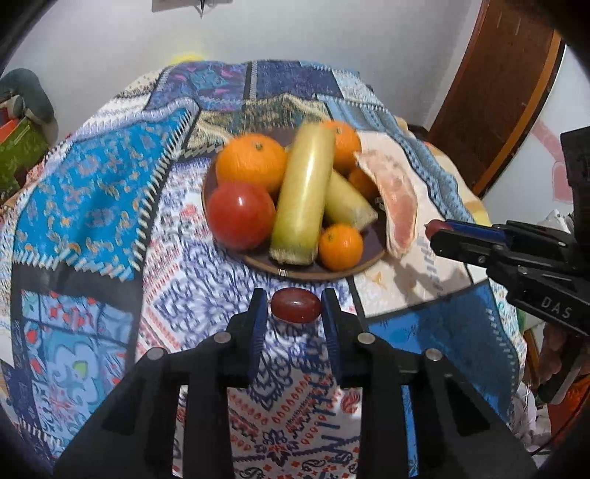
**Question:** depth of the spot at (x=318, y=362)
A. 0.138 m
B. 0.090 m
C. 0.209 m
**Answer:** A. 0.138 m

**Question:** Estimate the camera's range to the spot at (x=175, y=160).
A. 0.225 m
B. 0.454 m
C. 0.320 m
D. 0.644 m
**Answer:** A. 0.225 m

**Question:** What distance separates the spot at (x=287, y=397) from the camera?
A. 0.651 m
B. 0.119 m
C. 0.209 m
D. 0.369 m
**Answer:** B. 0.119 m

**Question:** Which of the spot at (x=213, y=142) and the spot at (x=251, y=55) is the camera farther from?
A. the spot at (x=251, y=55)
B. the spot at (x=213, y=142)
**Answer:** A. the spot at (x=251, y=55)

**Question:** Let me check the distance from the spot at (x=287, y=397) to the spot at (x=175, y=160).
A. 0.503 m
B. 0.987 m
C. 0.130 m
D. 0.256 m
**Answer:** D. 0.256 m

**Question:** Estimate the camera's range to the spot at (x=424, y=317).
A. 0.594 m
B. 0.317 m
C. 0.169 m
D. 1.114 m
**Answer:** C. 0.169 m

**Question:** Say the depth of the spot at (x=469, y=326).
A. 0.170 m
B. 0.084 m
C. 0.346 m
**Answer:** A. 0.170 m

